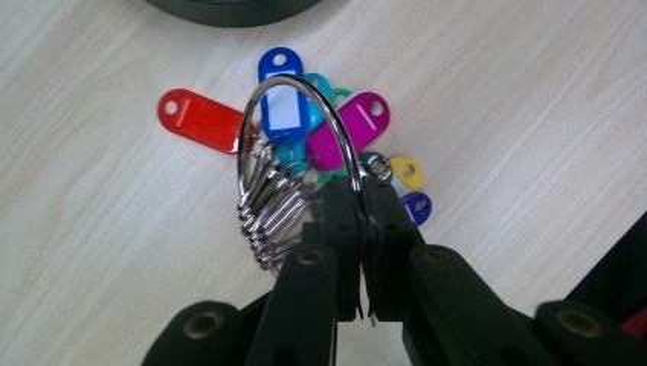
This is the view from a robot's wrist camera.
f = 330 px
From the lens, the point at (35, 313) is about 167 millimeters away.
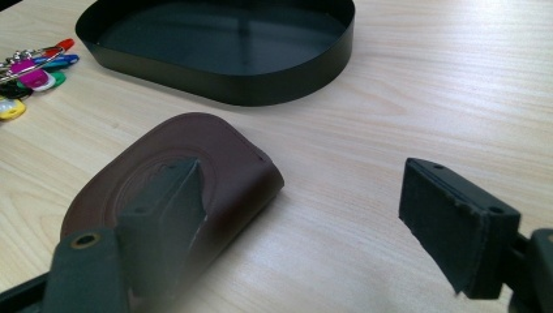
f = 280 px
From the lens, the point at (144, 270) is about 68 millimeters away.
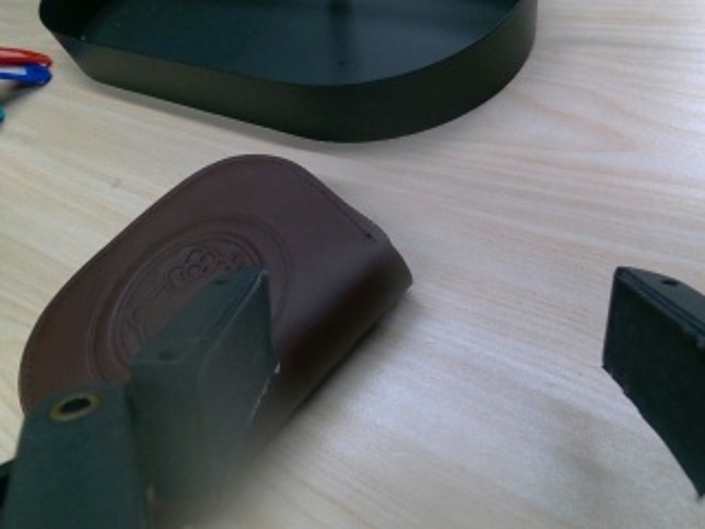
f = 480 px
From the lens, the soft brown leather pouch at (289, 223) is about 152 millimeters away.
